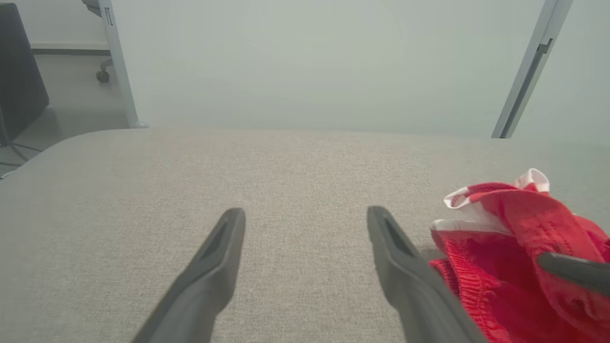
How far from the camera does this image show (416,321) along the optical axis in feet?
0.21

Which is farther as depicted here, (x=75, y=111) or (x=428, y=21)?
(x=75, y=111)

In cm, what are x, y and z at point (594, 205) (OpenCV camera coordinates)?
(33.9, 3.9, 33.9)

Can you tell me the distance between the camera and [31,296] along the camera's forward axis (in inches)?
8.53

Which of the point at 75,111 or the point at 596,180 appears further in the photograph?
the point at 75,111

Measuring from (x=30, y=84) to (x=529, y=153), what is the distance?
6.361ft

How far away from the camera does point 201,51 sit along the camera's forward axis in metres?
0.73

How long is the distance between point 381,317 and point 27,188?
1.323 ft

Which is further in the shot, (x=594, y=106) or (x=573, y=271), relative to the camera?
(x=594, y=106)

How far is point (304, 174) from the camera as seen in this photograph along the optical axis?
36.9 centimetres

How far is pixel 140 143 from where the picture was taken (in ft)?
1.45

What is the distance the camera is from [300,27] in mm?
711

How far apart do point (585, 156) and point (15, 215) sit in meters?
0.76

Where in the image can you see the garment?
(511, 230)

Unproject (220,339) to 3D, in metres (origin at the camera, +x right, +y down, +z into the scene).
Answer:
(-0.057, 0.112, 0.196)

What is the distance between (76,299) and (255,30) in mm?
646

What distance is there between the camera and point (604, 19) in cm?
70.4

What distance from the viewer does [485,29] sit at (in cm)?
71.8
